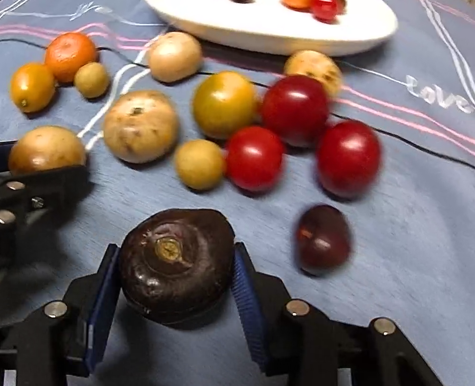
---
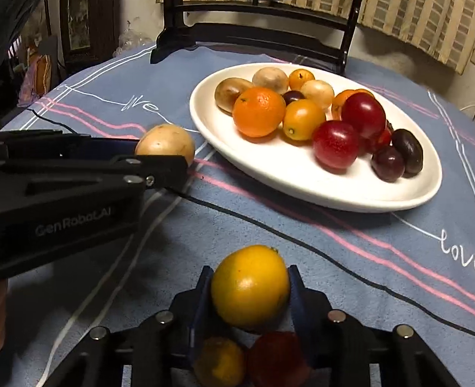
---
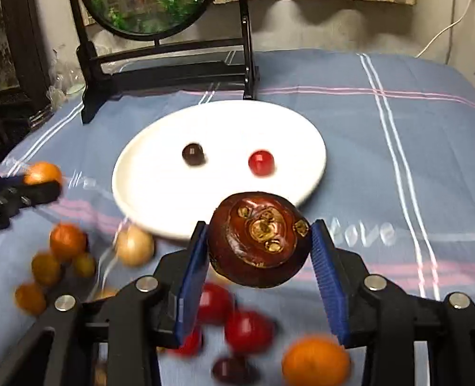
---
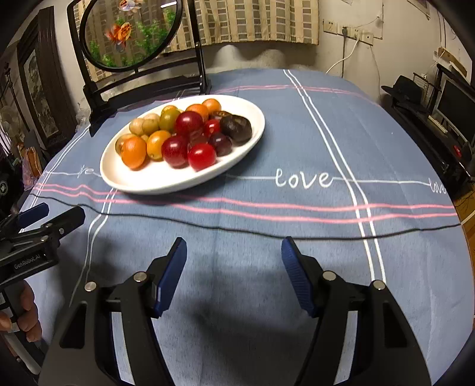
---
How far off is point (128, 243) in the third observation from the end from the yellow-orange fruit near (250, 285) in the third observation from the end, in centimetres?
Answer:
9.0 cm
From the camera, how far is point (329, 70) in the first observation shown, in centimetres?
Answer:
17.6 cm
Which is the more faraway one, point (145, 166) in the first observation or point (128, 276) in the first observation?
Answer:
point (145, 166) in the first observation
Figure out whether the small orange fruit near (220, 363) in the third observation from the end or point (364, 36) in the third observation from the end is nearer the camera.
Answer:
the small orange fruit near (220, 363) in the third observation from the end
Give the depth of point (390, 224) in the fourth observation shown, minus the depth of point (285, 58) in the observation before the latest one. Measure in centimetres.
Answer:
-44.8 cm
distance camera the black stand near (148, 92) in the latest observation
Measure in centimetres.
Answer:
39.1 cm
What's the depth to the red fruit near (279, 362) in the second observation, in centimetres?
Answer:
7.8 cm
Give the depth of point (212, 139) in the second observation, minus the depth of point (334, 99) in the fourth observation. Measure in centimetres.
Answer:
-15.8 cm
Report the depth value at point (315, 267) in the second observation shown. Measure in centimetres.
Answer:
13.1 cm
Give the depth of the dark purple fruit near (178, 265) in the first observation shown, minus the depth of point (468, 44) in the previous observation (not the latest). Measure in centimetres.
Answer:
-65.3 cm
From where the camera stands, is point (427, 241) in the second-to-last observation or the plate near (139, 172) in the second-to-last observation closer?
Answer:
point (427, 241) in the second-to-last observation
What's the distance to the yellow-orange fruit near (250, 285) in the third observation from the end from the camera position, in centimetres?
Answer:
9.4 cm
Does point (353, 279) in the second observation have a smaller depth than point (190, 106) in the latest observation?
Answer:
yep
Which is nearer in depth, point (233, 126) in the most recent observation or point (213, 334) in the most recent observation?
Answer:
point (213, 334) in the most recent observation
